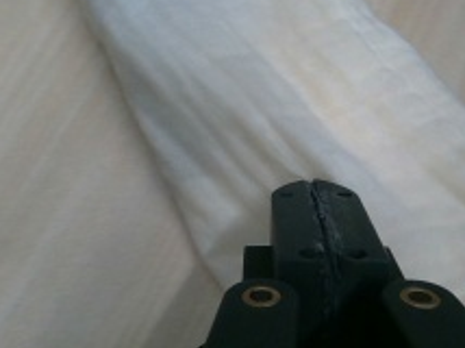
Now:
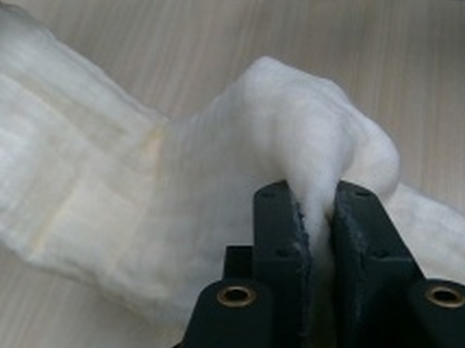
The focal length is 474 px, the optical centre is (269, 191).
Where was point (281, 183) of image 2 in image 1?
moved
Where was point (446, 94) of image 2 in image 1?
out of view
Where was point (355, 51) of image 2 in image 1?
out of view
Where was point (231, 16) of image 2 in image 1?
out of view
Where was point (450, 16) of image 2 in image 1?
out of view
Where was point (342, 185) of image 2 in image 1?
moved
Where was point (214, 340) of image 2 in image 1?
on the gripper
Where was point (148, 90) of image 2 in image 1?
out of view
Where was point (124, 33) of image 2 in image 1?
out of view
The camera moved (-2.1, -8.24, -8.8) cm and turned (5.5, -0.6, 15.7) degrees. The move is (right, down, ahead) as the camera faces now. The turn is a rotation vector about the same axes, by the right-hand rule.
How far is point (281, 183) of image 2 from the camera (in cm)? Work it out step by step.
Same point in image 1: it moved, so can't triangulate
Depth: about 11.2 cm
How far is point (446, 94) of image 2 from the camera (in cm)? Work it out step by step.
Same point in image 1: out of view, so can't triangulate
Depth: about 28.6 cm
